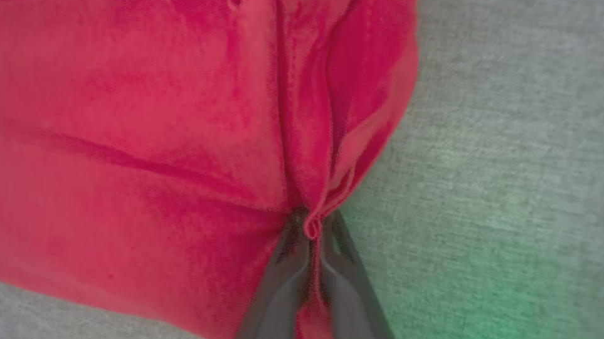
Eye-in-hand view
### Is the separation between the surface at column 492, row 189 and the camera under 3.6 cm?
no

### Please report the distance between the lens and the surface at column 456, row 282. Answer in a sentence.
Measured from the camera, the surface at column 456, row 282 is 8.7 cm away.

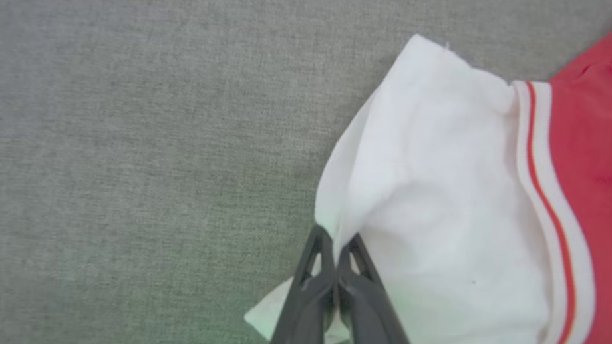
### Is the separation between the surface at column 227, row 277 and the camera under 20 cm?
yes

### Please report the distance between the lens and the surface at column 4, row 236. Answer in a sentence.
Measured from the camera, the surface at column 4, row 236 is 12.7 cm away.

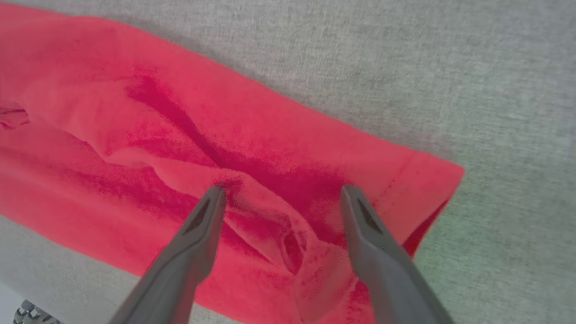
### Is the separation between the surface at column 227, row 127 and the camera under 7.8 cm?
no

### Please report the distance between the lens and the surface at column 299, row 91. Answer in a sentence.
Measured from the camera, the surface at column 299, row 91 is 13.9 cm away.

